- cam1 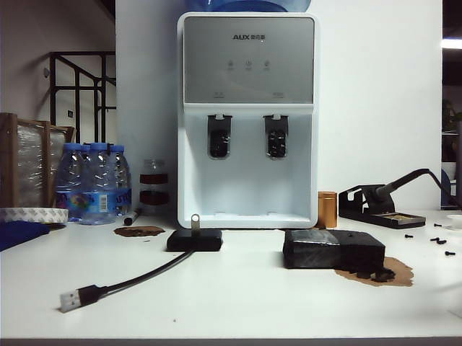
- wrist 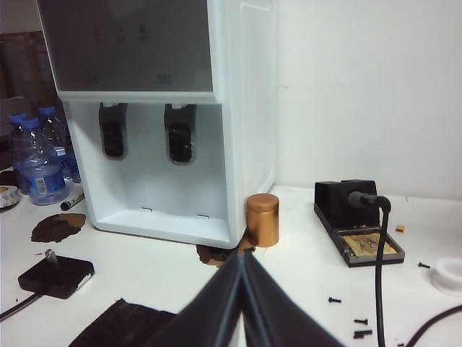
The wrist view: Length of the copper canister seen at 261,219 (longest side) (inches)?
3.0 inches.
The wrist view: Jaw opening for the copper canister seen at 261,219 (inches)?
1.8 inches.
